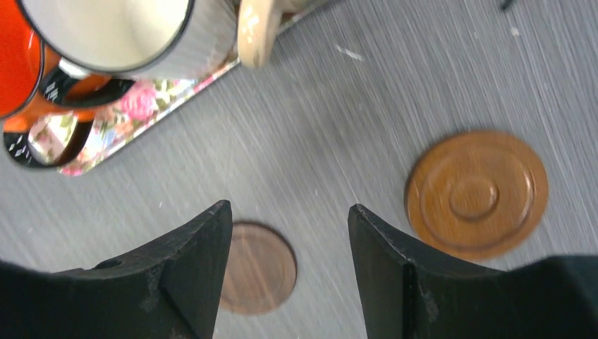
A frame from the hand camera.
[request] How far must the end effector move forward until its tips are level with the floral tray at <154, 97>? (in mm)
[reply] 124
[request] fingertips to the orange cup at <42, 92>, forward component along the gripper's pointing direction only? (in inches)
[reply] 2.3
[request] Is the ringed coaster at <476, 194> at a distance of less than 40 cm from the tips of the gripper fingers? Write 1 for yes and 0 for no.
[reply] 1
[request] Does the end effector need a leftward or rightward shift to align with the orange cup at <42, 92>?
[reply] left
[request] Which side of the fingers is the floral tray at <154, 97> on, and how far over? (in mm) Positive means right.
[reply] -111
